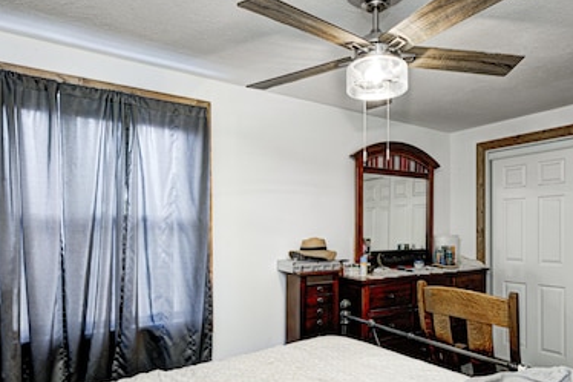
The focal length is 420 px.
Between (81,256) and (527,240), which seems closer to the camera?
(81,256)

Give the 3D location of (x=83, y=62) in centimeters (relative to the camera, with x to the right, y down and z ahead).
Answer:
(-124, -78, 280)

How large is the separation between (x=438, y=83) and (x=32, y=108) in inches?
104

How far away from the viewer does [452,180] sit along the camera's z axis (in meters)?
4.62

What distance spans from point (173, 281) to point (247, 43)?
5.27ft

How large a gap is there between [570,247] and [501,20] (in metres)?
2.41

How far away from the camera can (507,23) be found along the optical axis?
2.23m

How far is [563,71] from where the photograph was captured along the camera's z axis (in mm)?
2865

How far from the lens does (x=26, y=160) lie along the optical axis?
2.50 metres

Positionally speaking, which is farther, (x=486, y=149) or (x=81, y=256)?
(x=486, y=149)

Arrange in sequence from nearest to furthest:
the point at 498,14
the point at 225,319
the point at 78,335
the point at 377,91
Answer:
the point at 377,91, the point at 498,14, the point at 78,335, the point at 225,319

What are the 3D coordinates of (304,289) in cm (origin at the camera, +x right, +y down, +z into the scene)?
(14, 76, 316)

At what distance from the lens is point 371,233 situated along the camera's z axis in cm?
394

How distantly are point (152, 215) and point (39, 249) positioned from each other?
2.20 ft

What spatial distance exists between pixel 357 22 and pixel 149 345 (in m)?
2.34

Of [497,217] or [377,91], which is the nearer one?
[377,91]

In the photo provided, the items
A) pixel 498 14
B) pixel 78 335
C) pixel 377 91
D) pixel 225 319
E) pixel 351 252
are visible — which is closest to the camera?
pixel 377 91

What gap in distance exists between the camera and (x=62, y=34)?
2.61 m

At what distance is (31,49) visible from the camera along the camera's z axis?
8.70ft

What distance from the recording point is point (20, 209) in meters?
2.45

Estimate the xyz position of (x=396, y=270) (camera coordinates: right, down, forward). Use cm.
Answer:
(100, 73, 368)

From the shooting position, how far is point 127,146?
2814 millimetres

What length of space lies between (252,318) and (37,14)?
91.3 inches
